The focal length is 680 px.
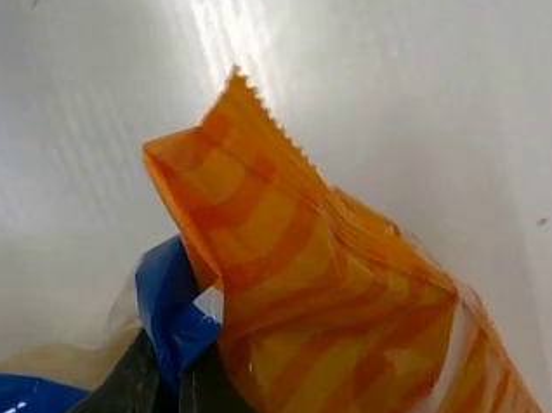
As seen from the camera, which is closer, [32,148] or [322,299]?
[322,299]

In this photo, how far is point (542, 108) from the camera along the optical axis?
22.3 centimetres

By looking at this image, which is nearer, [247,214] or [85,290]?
[247,214]

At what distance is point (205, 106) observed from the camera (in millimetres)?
225

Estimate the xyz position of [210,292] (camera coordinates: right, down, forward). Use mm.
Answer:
(-13, 17, 131)

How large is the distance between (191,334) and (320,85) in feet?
0.40

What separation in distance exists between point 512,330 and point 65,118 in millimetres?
164

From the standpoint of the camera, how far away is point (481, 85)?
0.22 meters

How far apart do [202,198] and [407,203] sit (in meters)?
0.10

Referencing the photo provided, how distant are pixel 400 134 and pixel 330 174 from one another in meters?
0.03

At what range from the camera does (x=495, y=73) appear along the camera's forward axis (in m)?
0.22

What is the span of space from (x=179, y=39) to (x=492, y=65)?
0.323ft

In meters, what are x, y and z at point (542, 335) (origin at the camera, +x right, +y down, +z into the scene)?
(0.086, 0.042, 0.228)

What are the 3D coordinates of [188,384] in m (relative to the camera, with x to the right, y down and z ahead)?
(-0.014, 0.028, 0.105)

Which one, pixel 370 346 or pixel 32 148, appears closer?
pixel 370 346

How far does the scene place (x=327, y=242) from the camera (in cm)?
14.6

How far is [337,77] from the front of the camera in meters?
0.22

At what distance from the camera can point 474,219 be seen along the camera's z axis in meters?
0.23

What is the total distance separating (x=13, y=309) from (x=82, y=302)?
0.03 m

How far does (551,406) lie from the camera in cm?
23.0

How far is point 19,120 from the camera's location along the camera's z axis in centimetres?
22.7
